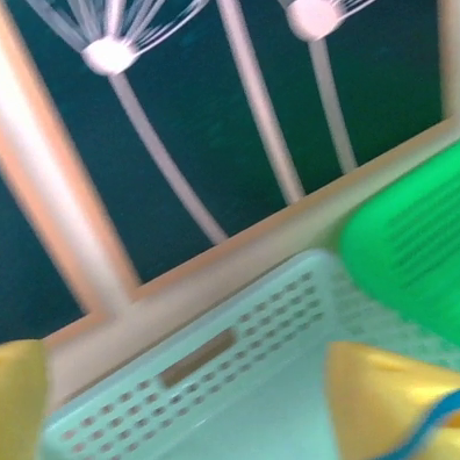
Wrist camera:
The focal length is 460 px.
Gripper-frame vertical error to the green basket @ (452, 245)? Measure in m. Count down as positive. 0.142
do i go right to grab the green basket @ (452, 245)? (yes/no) yes
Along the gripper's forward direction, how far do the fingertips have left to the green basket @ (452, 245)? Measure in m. 0.267
